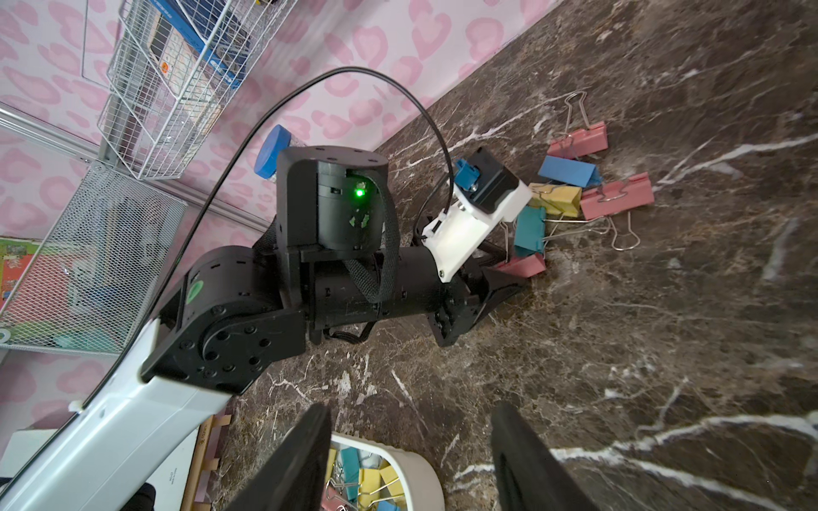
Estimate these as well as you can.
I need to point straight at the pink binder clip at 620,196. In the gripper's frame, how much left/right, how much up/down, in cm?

18.2 to the right; 2.2 up

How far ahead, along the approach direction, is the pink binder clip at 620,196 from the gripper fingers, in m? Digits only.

0.180

